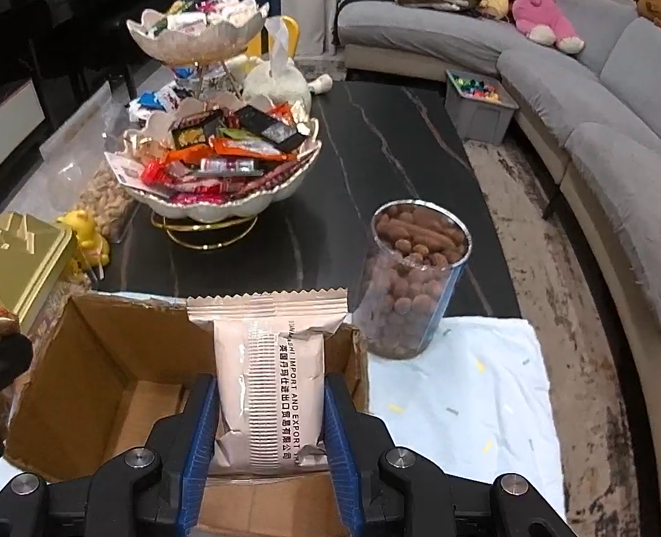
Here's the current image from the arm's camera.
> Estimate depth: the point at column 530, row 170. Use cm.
147.2
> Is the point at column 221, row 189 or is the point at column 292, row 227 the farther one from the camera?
point at column 292, row 227
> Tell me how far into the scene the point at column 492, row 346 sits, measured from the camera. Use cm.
43.3
